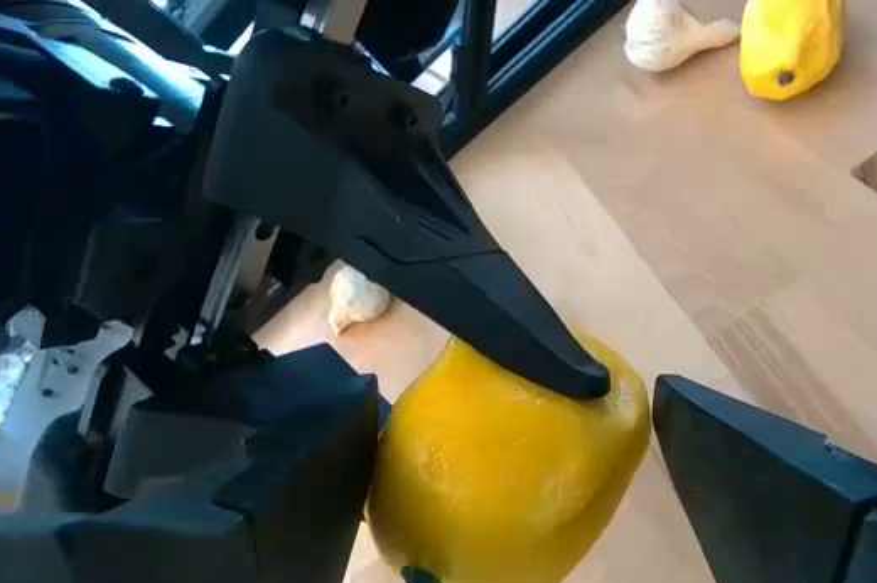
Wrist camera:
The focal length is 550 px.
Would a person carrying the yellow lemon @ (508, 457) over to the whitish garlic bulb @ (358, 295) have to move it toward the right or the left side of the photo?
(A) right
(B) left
B
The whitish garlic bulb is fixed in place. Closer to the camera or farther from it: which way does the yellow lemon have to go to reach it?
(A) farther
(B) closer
A
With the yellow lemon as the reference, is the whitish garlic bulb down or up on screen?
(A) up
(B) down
A
